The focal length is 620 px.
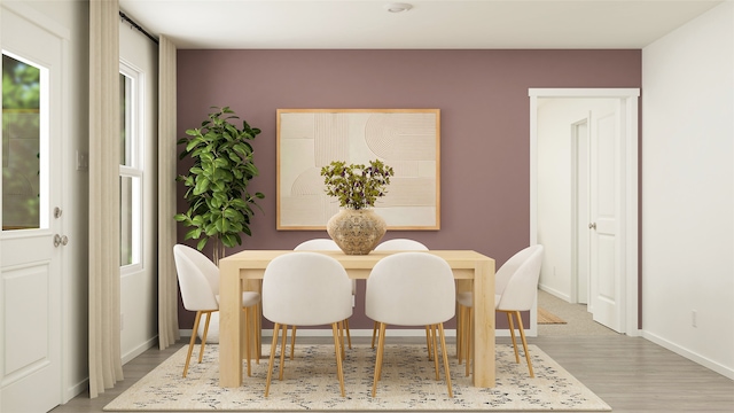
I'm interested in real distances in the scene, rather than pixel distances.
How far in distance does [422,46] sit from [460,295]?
229 centimetres

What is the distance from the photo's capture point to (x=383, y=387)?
364 cm

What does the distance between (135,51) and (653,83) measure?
4.17m

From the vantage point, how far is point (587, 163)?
273 inches

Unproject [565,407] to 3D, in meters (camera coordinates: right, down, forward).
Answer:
(1.06, 1.07, 3.27)

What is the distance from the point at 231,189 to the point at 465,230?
6.63 ft

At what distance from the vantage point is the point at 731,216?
4047 millimetres

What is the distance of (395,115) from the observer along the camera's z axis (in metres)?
5.33

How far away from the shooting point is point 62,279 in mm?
3418

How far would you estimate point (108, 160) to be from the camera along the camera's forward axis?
370 cm

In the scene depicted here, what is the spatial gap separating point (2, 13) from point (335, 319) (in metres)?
2.23

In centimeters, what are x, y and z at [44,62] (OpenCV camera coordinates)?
(-169, -75, 322)

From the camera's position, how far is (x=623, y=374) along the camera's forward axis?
159 inches

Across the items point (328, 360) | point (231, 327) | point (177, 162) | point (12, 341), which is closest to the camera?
point (12, 341)

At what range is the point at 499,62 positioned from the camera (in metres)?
5.37

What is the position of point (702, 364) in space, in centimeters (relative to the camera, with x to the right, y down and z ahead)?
(236, 111, 433)

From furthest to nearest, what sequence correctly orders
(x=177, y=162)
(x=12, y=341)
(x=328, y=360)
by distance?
(x=177, y=162)
(x=328, y=360)
(x=12, y=341)

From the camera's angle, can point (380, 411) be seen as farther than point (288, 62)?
No

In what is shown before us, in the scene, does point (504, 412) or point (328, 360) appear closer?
point (504, 412)

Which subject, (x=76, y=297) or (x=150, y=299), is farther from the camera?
(x=150, y=299)

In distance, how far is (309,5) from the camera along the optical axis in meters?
4.20

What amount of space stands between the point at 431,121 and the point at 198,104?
6.64 ft

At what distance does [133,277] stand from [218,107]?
1631 mm
